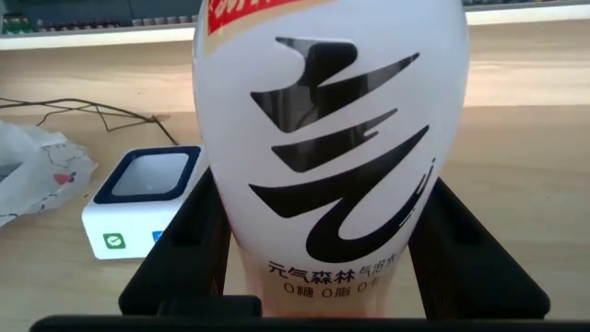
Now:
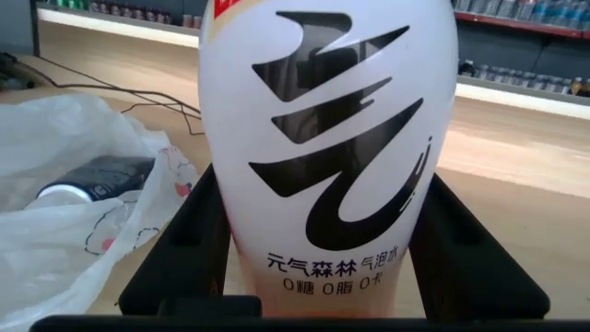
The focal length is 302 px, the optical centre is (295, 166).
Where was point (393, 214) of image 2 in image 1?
on the gripper
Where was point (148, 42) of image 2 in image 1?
[51, 53]
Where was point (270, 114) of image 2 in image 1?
moved
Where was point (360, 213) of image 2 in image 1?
moved
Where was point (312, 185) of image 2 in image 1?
moved
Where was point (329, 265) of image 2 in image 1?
moved
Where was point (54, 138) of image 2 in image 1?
out of view
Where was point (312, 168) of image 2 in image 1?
moved
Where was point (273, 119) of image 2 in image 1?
moved
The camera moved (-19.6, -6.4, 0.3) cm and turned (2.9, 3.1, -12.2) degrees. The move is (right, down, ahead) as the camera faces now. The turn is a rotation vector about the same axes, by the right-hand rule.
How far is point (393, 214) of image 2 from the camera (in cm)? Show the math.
Same point in image 1: it moves with the camera, so can't triangulate
Depth by eye ≈ 7.8 cm
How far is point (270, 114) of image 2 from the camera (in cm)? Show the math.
Same point in image 1: it moved, so can't triangulate
Depth by eye ≈ 6.4 cm
